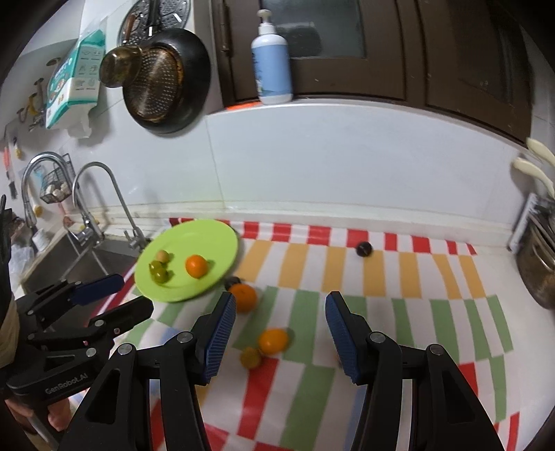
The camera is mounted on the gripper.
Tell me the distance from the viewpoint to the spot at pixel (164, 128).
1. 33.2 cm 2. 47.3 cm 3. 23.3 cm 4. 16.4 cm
1
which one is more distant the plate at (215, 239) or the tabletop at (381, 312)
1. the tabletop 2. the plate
2
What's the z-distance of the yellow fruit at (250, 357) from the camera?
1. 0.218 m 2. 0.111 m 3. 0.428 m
1
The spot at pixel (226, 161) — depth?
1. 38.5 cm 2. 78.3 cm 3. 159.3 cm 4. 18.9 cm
1
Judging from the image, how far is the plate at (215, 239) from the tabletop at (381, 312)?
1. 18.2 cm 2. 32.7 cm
2
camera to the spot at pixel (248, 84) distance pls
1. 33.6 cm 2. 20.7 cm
1
